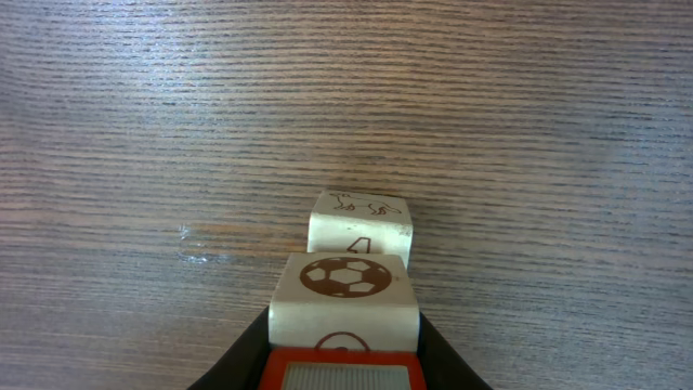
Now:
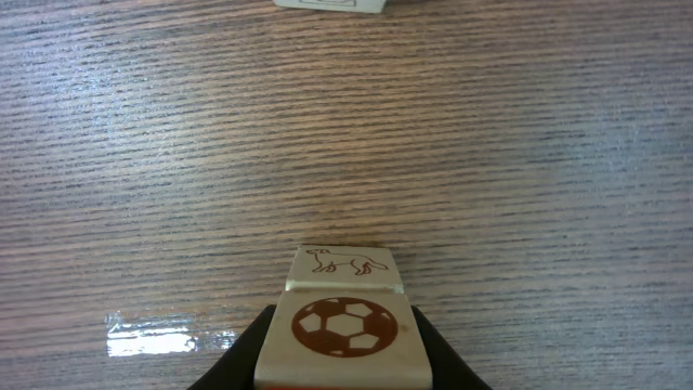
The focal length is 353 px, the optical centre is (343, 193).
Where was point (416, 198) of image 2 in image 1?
[477, 157]
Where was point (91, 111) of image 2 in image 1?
[194, 36]
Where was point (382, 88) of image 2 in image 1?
[465, 48]
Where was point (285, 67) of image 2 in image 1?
[377, 17]
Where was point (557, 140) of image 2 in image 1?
[622, 120]
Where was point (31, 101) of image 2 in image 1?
[143, 20]
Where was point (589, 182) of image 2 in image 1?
[645, 165]
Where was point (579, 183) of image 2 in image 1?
[635, 165]
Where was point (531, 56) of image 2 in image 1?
[615, 35]
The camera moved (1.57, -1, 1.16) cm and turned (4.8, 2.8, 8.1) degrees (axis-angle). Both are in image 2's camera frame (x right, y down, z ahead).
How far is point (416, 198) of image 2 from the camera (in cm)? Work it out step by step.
Same point in image 1: (477, 157)
Lens distortion: small
Corrected for the turn = (477, 157) rotated by (-4.8, -2.8, -8.1) degrees = (453, 170)
Parallax in x = 453 - 416 = 37 px
Pixels from centre = 453 - 343 = 110 px
Depth = (focal length * move right - pixels from centre * move ahead) / parallax = (353 * 1.57 - 110 * 1.16) / 37 = (554.21 - 127.6) / 37 = 426.61 / 37 = 11.5 cm
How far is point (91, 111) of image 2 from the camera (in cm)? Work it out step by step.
Same point in image 1: (194, 36)
Lens distortion: small
Corrected for the turn = (194, 36) rotated by (-4.8, -2.8, -8.1) degrees = (160, 90)
Parallax in x = 160 - 91 = 69 px
Pixels from centre = 160 - 343 = -183 px
Depth = (focal length * move right - pixels from centre * move ahead) / parallax = (353 * 1.57 - (-183) * 1.16) / 69 = (554.21 - (-212.28)) / 69 = 766.49 / 69 = 11.1 cm
